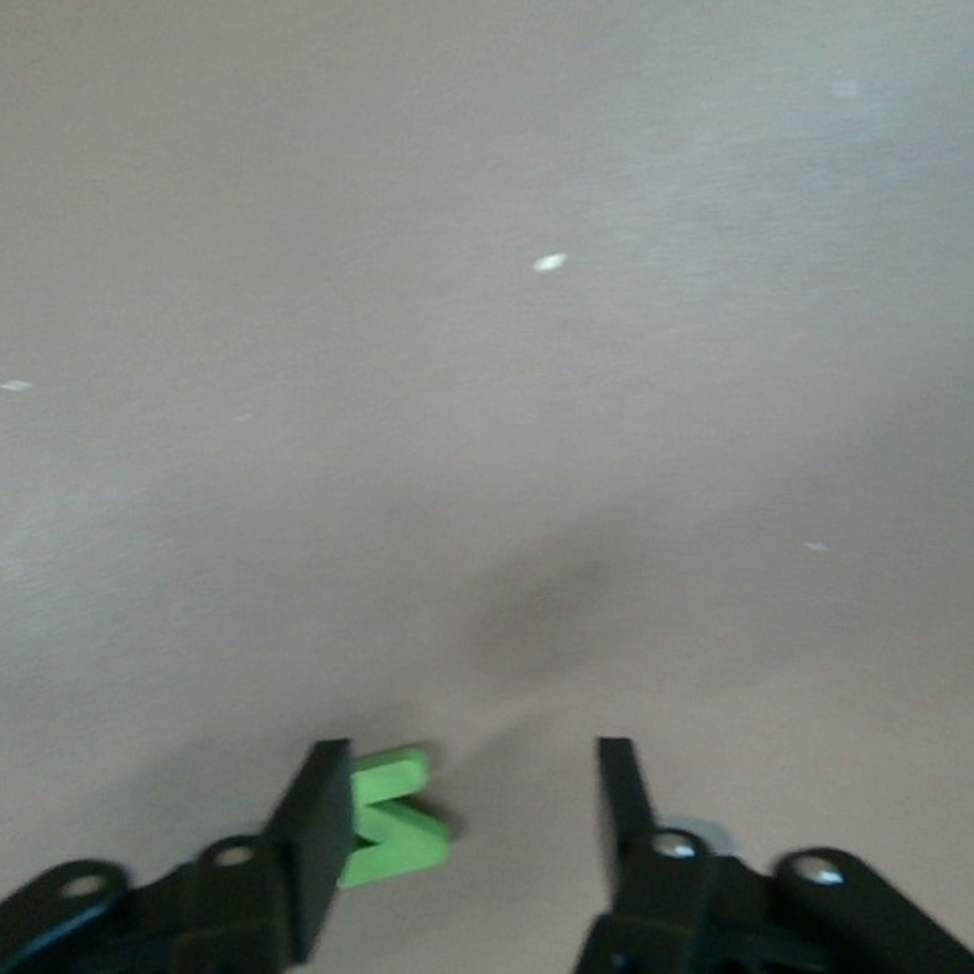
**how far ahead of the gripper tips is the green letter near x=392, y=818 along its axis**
roughly 33 millimeters

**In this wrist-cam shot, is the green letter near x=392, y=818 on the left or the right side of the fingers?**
left

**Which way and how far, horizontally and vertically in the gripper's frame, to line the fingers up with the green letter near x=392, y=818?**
left: 22 millimeters, down: 28 millimeters

